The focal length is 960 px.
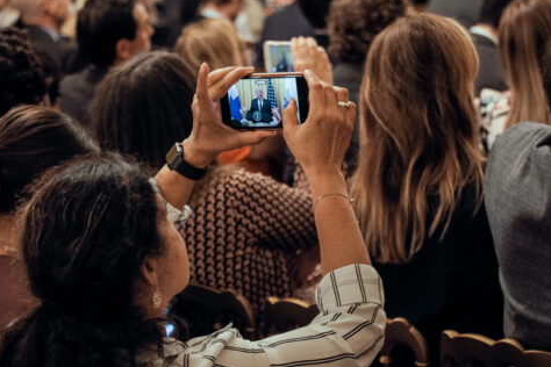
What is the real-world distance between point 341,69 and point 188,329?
1446mm

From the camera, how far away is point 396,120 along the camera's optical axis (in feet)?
7.16

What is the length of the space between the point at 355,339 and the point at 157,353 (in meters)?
0.27

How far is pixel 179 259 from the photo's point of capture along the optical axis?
1344 millimetres

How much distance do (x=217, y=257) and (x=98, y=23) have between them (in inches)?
62.8

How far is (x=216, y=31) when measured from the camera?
3390 millimetres

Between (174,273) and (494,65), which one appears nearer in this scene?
(174,273)

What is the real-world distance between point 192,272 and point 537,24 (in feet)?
4.38

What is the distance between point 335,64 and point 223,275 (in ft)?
6.98

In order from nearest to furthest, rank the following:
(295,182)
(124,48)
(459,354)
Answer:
(459,354), (295,182), (124,48)

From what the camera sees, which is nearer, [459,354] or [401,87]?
[459,354]

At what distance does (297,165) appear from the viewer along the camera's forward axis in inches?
110

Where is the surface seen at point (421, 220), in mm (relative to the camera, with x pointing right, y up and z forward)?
(319, -80, 2104)

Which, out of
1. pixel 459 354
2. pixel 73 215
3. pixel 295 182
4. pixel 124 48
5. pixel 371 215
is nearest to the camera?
pixel 73 215

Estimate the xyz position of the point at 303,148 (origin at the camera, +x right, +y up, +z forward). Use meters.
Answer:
(0.04, 0.05, 1.43)

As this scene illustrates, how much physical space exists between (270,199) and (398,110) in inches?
13.9

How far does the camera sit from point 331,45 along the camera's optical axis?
10.8 feet

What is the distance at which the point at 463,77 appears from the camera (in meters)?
2.22

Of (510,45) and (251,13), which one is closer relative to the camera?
(510,45)

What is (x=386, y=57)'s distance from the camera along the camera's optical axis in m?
2.23

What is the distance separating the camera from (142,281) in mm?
1279

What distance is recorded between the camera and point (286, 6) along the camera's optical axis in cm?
497

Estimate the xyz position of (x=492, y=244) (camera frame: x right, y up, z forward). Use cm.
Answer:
(50, -14, 221)
